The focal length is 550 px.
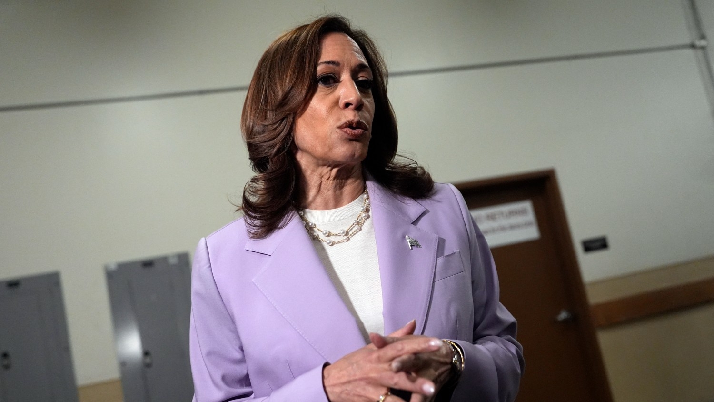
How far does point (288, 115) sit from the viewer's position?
1271 millimetres

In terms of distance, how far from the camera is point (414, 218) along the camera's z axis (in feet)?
4.26

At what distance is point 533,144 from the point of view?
15.2 ft

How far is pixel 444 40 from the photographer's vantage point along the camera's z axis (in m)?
4.62

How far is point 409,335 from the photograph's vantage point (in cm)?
99

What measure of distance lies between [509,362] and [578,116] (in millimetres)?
4055

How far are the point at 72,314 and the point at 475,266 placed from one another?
3210 mm

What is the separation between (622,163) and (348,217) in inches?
166

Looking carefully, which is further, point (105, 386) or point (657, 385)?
point (657, 385)

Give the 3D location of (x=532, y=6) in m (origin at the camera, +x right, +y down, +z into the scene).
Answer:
(1.55, -1.72, 4.83)

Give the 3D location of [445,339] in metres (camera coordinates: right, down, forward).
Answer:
(0.17, 0.27, 1.08)

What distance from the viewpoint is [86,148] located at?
3.76m

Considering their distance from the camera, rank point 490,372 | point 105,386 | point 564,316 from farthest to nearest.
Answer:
1. point 564,316
2. point 105,386
3. point 490,372

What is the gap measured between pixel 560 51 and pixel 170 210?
3543 mm

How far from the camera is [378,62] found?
1.45m

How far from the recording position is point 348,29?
54.7 inches

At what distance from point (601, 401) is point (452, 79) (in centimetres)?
290

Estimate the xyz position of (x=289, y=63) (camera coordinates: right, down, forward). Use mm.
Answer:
(-158, -321, 1272)

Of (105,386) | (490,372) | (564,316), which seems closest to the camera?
(490,372)

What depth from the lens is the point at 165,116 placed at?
154 inches

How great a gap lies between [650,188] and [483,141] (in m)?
1.63

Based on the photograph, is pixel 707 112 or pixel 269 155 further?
pixel 707 112

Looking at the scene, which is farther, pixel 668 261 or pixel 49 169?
pixel 668 261
